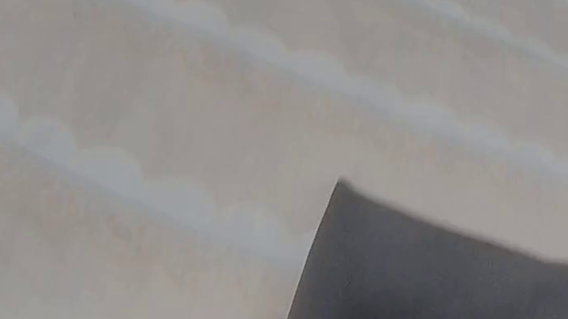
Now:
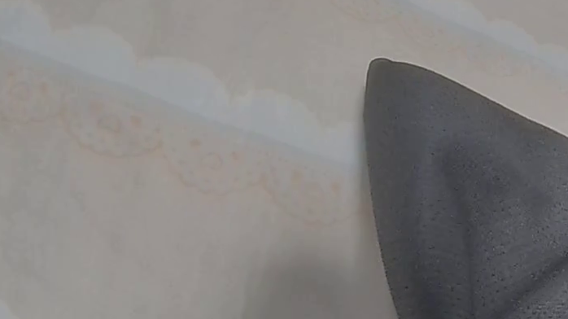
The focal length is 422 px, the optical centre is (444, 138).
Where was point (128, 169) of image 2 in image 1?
[136, 269]
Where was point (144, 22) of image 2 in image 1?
[150, 142]
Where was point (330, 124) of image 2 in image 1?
[298, 234]
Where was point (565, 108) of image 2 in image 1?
[529, 205]
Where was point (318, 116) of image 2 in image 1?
[289, 227]
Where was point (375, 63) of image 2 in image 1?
[339, 185]
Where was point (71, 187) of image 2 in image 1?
[93, 281]
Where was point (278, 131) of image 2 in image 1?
[254, 240]
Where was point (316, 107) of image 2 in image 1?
[288, 218]
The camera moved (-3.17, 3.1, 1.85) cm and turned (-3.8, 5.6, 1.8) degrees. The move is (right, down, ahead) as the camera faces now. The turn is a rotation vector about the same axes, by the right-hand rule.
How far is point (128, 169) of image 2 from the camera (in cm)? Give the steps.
In image 1: (136, 269)
Lens distortion: too large to triangulate
Depth ~ 9.0 cm
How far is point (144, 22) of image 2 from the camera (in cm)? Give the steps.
In image 1: (150, 142)
Lens distortion: too large to triangulate
Depth ~ 10.7 cm
